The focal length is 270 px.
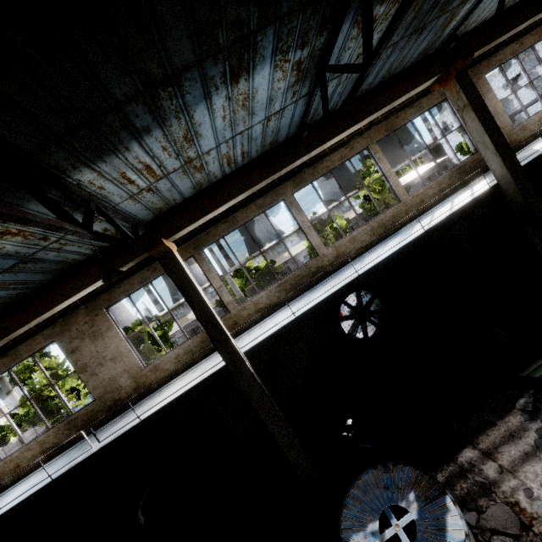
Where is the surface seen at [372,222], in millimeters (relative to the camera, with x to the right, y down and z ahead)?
(4067, -1957, 10891)

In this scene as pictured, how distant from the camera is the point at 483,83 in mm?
11445

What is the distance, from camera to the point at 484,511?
16.1 feet

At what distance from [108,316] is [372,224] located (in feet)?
34.9

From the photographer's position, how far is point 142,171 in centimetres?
696

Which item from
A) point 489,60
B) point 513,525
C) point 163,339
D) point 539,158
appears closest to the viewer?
point 513,525

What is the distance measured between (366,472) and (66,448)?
34.0 ft

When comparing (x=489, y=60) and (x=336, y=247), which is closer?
(x=336, y=247)

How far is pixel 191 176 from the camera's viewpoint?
8805 mm

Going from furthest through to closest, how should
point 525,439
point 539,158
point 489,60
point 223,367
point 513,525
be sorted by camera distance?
point 489,60 → point 539,158 → point 223,367 → point 525,439 → point 513,525

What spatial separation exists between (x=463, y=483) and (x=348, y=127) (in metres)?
8.79

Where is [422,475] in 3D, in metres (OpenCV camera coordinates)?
(2.77, 3.75, 4.96)

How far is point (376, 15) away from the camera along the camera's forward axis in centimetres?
673

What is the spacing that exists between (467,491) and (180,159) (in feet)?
32.9

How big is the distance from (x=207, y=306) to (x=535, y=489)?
292 inches

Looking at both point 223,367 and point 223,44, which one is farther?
point 223,367

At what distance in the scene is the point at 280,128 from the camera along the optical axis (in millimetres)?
9398

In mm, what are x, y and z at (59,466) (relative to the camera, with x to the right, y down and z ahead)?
(-6390, 5903, 8195)

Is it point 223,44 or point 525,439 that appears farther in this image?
point 525,439

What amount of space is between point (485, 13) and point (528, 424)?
14.8 meters

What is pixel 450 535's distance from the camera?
4090 millimetres

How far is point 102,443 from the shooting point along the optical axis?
25.3 ft

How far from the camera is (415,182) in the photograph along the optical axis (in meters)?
34.0
